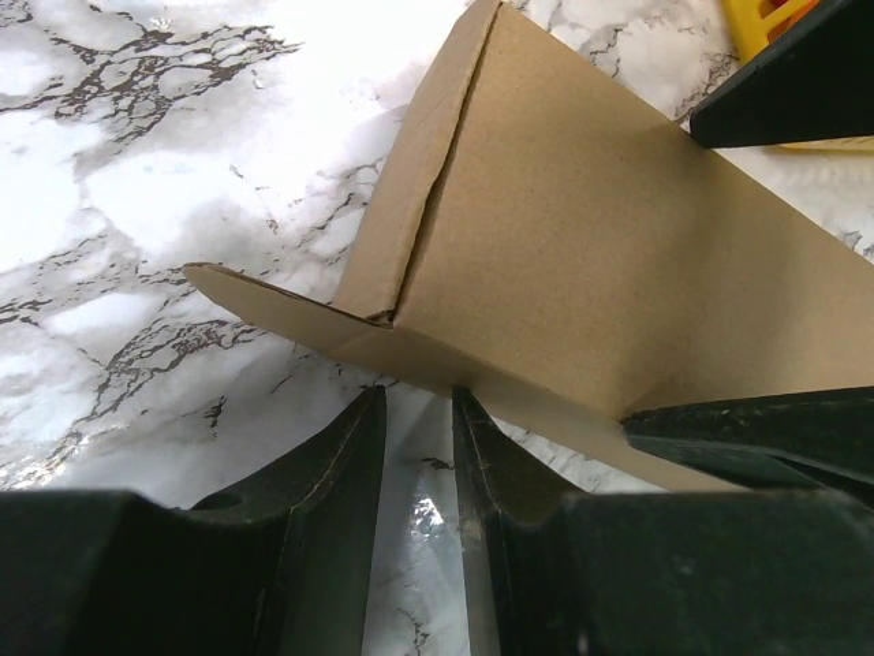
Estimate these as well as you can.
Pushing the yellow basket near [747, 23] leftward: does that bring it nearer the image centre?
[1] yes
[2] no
1

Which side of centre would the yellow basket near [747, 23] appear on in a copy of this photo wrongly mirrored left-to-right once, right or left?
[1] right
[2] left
2

